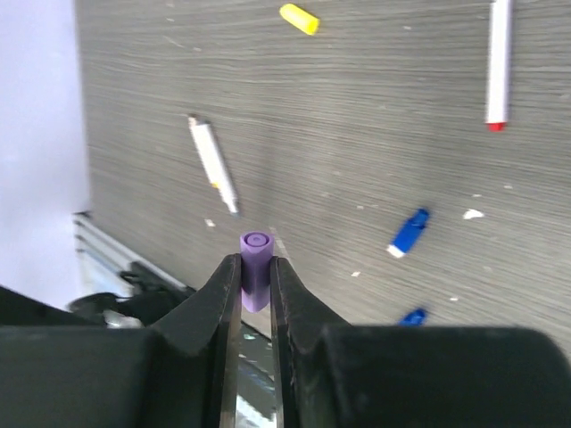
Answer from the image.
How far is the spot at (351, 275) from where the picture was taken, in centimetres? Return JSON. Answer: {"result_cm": 33.0}
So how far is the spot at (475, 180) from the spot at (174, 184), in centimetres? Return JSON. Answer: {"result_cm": 34.1}
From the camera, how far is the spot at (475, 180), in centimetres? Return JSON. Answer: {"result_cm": 25.4}
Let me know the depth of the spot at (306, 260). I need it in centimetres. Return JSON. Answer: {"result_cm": 36.0}
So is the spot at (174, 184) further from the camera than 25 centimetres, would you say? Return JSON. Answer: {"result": true}
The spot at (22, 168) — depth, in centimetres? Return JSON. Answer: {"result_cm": 59.8}
